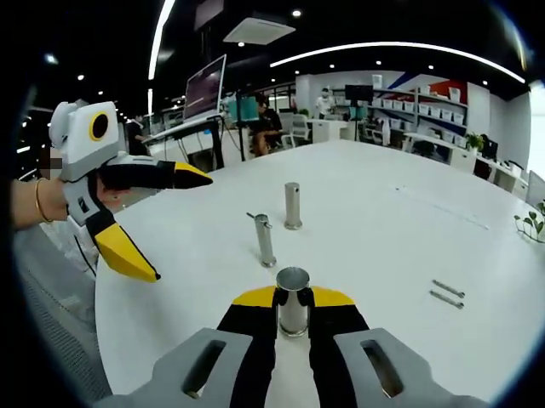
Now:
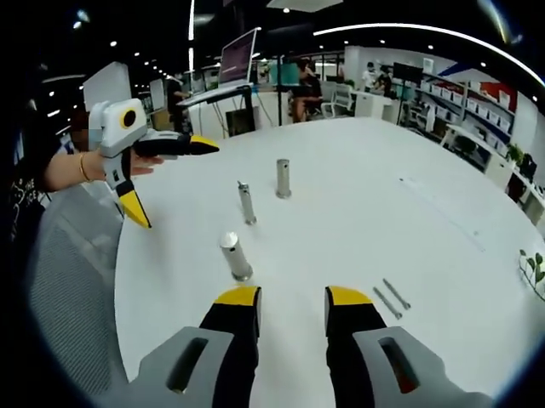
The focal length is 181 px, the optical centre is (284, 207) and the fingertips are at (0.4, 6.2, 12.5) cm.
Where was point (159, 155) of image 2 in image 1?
[132, 189]
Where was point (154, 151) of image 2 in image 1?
[126, 182]
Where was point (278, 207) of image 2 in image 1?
[293, 240]
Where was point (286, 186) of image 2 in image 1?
[296, 215]
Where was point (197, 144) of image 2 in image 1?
[184, 172]
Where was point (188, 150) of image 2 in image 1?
[171, 183]
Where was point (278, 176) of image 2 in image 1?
[286, 204]
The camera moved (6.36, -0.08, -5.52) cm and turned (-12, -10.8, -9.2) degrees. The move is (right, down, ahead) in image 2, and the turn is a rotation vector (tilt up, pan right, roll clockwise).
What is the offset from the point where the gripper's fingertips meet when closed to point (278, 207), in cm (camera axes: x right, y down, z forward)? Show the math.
Match in image 1: (293, 240)
Lens distortion: small
Corrected for the turn = (293, 240) rotated by (12, 10.8, 9.2) degrees = (325, 206)
Disparity in x = 325 - 278 = 47 px
Pixels from centre = 325 - 284 = 41 px
Depth = (focal length * move right - pixels from centre * move ahead) / disparity = (181 * 6.36 - 41 * (-5.52)) / 47 = (1151.16 - (-226.32)) / 47 = 1377.48 / 47 = 29.3 cm
Right of the camera = (x - centre x) * depth / focal length = (278 - 284) * 29.3 / 181 = -1.0 cm
Down from the camera = (y - centre y) * depth / focal length = (207 - 207) * 29.3 / 181 = 0.0 cm
Offset = (right, down, depth) - fingertips = (-1.0, 0.0, 29.3) - (0.4, 6.2, 12.5) = (-1.4, -6.2, 16.8) cm
Would closing now pinch that exact spot? no
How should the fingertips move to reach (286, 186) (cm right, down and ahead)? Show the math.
Match in image 1: (296, 215)
Lens distortion: small
Corrected for the turn = (296, 215) rotated by (12, 10.8, 9.2) degrees = (333, 181)
Disparity in x = 333 - 286 = 47 px
Pixels from centre = 333 - 284 = 49 px
Depth = (focal length * move right - pixels from centre * move ahead) / disparity = (181 * 6.36 - 49 * (-5.52)) / 47 = (1151.16 - (-270.48)) / 47 = 1421.64 / 47 = 30.2 cm
Right of the camera = (x - centre x) * depth / focal length = (286 - 284) * 30.2 / 181 = 0.3 cm
Down from the camera = (y - centre y) * depth / focal length = (186 - 207) * 30.2 / 181 = -3.5 cm
Offset = (right, down, depth) - fingertips = (0.3, -3.5, 30.2) - (0.4, 6.2, 12.5) = (-0.1, -9.7, 17.7) cm
Would closing now pinch that exact spot? no
